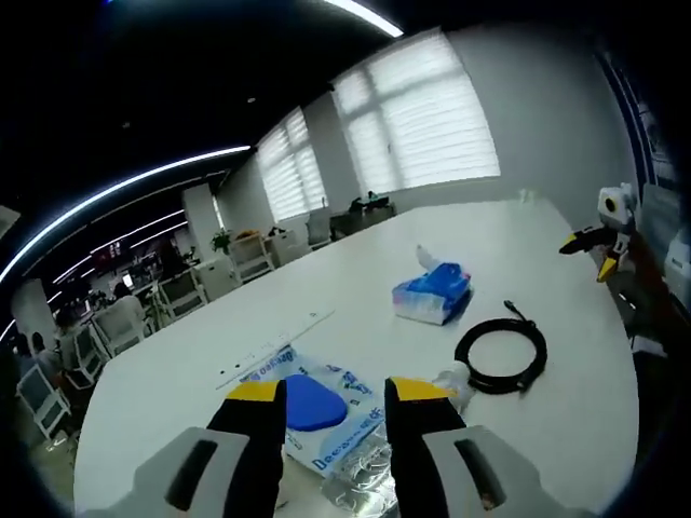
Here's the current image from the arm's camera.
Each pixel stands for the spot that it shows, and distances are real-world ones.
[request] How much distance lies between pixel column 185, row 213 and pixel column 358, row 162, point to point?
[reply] around 4.42 m
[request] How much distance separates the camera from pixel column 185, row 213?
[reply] around 4.48 m
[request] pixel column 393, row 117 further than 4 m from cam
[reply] no
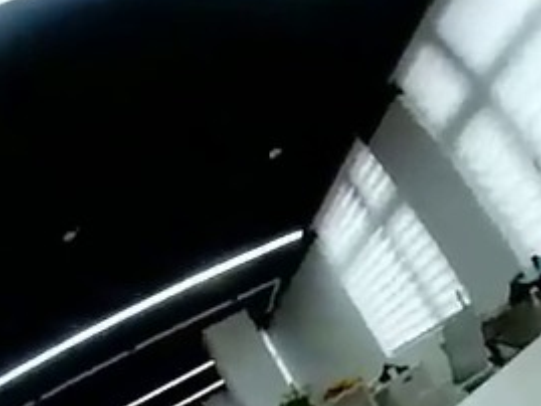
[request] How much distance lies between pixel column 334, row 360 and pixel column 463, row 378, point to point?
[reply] around 2.69 m
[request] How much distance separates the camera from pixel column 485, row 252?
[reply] around 2.70 m
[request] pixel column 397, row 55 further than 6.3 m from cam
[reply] no
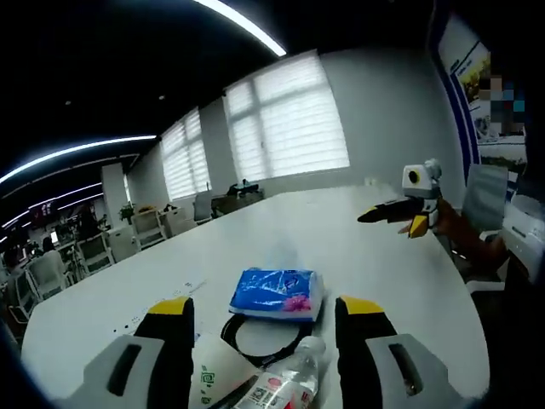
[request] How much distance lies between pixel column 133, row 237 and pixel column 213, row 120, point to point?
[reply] around 2.34 m
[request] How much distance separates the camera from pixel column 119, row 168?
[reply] around 3.86 m
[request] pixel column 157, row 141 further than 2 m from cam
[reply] yes
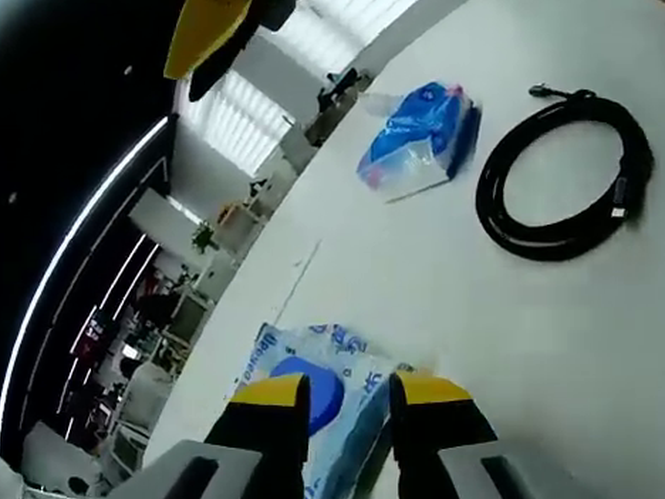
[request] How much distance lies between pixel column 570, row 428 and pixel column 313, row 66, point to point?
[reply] around 2.81 m
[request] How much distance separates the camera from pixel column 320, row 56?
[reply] around 2.19 m
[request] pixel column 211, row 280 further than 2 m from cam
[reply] yes
